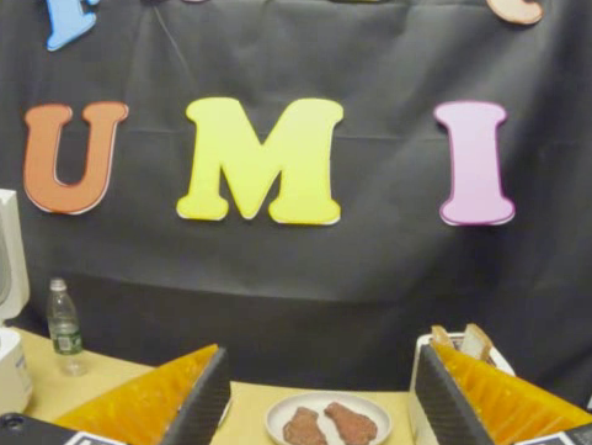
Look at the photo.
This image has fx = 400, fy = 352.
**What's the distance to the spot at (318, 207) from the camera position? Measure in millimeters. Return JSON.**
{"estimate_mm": 835}

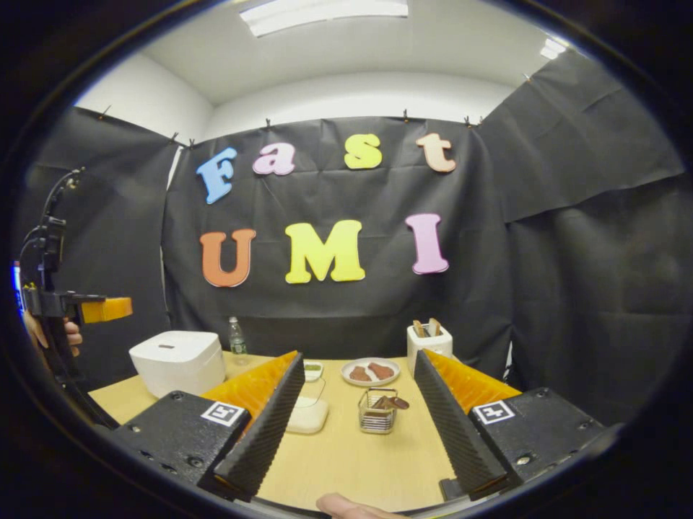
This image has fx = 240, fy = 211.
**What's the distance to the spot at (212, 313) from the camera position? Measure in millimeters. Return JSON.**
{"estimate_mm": 947}

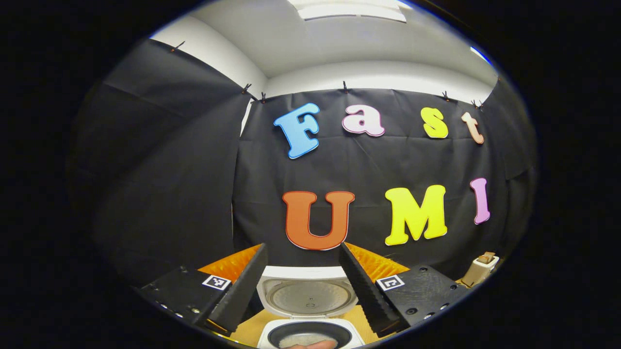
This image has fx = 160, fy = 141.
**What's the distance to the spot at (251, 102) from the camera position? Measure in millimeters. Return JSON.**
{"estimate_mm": 896}

